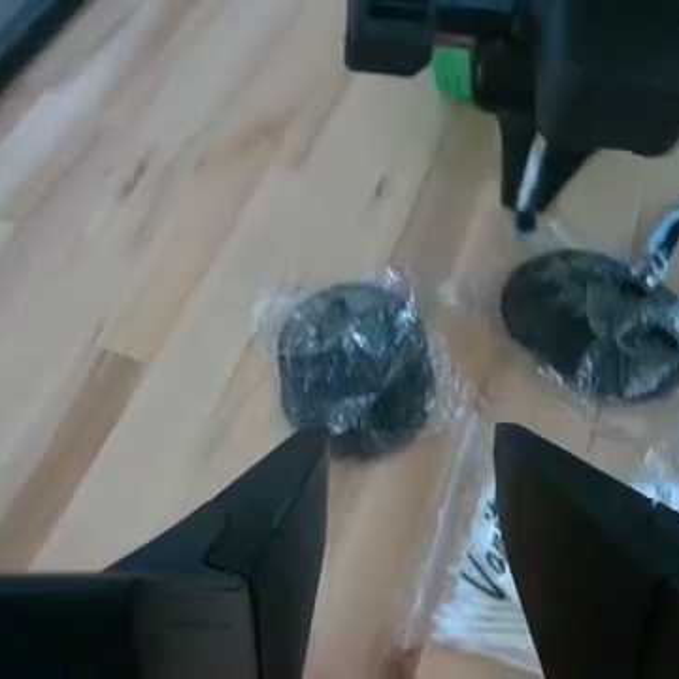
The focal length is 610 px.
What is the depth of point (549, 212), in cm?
34.5
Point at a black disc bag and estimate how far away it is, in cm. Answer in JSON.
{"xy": [351, 363], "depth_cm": 29.8}
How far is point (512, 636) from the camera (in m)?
0.230
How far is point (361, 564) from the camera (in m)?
0.262
